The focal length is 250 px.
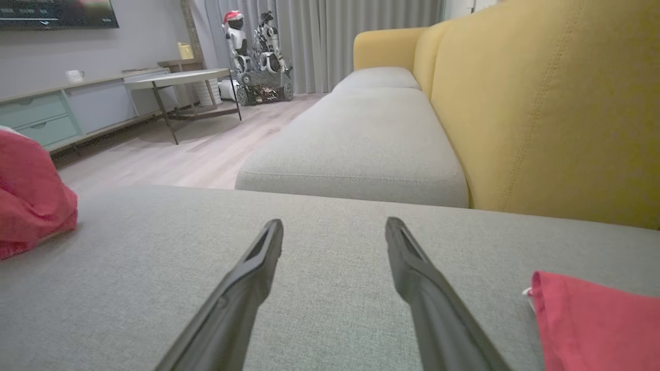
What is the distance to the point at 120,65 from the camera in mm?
2293

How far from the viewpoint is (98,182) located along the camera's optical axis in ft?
4.735

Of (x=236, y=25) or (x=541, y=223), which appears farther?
(x=236, y=25)

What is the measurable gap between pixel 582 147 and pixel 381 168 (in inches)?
12.98

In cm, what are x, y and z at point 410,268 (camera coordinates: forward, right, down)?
(8.1, 2.5, 2.0)

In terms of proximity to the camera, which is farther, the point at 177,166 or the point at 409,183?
the point at 177,166

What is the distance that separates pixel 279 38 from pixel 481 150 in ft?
11.853

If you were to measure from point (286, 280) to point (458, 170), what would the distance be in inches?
18.81

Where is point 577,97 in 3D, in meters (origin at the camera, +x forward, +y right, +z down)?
(0.344, 0.351, -0.154)

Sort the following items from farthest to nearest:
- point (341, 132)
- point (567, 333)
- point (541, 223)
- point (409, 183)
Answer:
point (341, 132) → point (409, 183) → point (541, 223) → point (567, 333)

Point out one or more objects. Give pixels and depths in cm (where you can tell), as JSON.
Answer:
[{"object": "low cabinet", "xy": [42, 113]}, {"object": "yellow backrest", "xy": [541, 103], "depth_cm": 37.2}, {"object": "round table", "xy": [175, 80], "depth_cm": 179.5}]

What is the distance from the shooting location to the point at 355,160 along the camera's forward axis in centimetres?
58.3

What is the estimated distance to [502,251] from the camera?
276mm

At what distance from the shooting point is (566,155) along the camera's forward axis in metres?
0.385

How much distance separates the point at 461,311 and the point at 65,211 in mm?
505

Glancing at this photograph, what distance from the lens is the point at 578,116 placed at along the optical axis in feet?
1.163

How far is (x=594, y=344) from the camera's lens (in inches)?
5.82

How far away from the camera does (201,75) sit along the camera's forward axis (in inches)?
75.47
